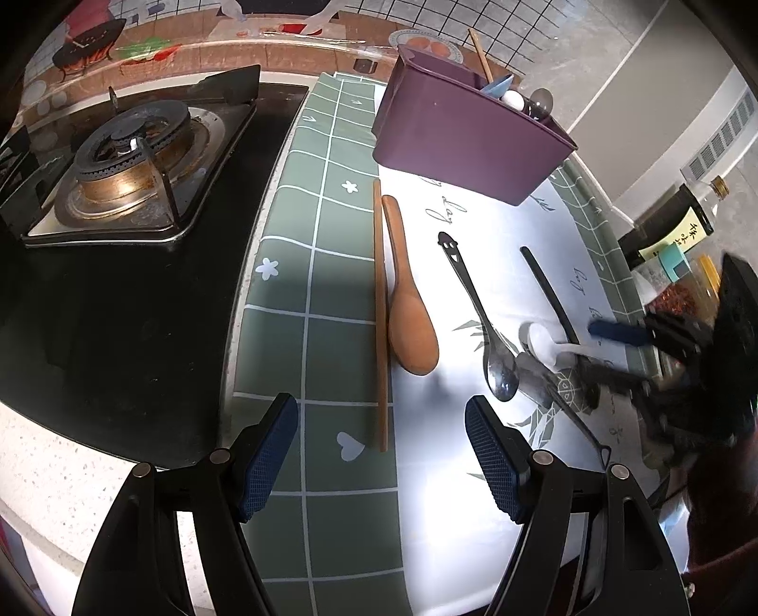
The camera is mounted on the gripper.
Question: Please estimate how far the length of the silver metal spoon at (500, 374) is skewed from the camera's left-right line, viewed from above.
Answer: ~77 degrees

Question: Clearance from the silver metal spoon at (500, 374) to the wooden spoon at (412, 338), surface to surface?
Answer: ~3 cm

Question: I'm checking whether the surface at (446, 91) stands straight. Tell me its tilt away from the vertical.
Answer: ~4 degrees

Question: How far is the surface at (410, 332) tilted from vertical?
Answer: ~75 degrees

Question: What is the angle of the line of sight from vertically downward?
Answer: ~33 degrees

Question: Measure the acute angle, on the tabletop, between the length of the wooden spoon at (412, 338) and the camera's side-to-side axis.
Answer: ~83 degrees

